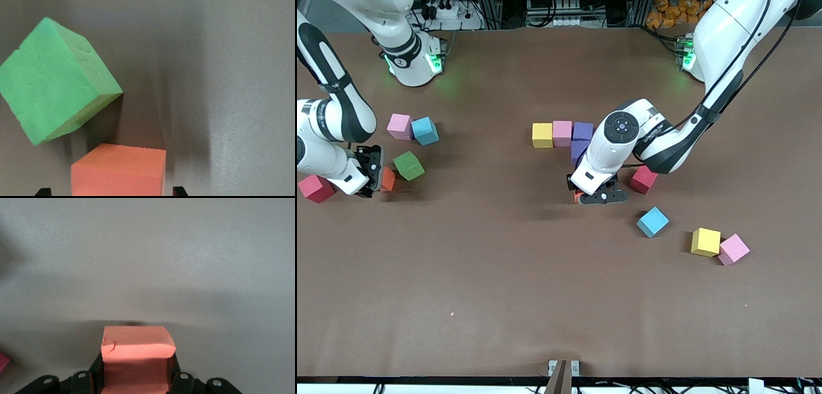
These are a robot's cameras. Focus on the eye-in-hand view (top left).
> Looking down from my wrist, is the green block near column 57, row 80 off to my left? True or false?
True.
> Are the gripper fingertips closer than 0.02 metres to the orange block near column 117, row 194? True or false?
False.
